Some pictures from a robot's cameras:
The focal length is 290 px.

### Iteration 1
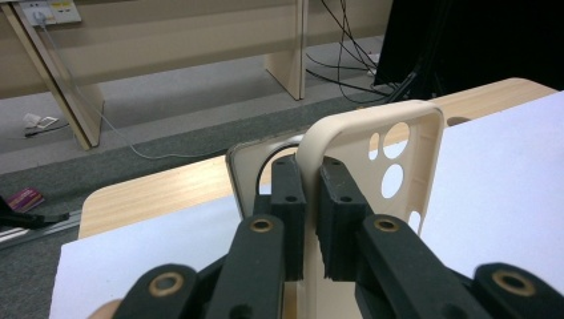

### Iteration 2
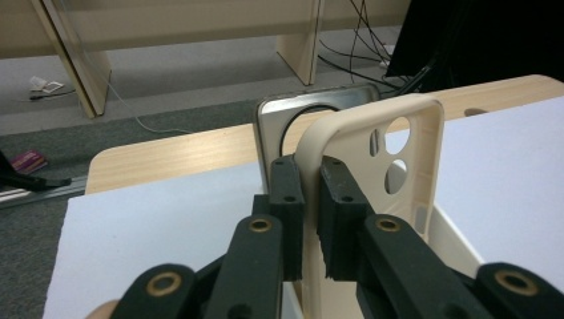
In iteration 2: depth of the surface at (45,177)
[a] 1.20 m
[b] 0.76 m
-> a

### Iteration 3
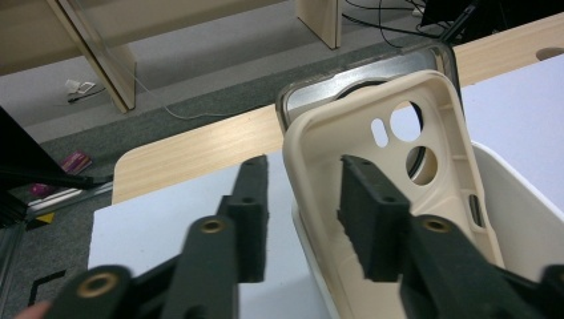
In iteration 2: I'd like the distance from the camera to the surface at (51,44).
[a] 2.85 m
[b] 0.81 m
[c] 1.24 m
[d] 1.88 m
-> c
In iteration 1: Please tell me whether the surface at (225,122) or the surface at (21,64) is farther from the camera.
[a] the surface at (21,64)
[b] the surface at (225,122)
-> b
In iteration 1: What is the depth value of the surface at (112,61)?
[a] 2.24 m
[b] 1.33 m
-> b
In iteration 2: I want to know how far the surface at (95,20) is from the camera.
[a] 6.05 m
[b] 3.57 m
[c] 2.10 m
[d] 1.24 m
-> d
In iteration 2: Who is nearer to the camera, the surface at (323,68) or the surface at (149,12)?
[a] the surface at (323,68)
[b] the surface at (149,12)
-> b
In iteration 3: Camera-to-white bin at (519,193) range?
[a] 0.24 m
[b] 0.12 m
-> b
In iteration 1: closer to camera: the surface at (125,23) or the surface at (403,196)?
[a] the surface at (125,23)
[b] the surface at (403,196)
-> b
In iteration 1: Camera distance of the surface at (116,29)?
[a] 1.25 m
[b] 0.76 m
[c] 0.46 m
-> a
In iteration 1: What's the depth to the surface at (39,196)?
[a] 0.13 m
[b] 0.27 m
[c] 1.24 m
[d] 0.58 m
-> c
